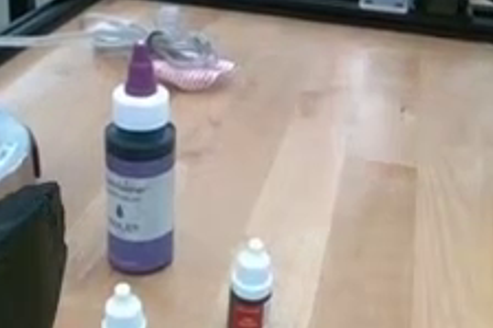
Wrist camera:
How long is the purple bottle at pixel x=139, y=130 from one end to the other? (Unit: centimetres) Digits only.
=> 11.4
Estimate, in the real 3D scene, the distance from the pale whitish cap at pixel x=252, y=276 to the small bottle at pixel x=124, y=315. (Unit: centimetres) Digits only.
=> 6.1
Measured side to side, is the purple bottle at pixel x=139, y=130 larger than 2 centimeters?
=> yes
What's the z-distance of the pale whitish cap at pixel x=252, y=276 from the camera? (Unit: centimetres) Digits only.
=> 31.3
Which is farther away in this picture, the small bottle at pixel x=124, y=315 or the purple bottle at pixel x=139, y=130?
=> purple bottle
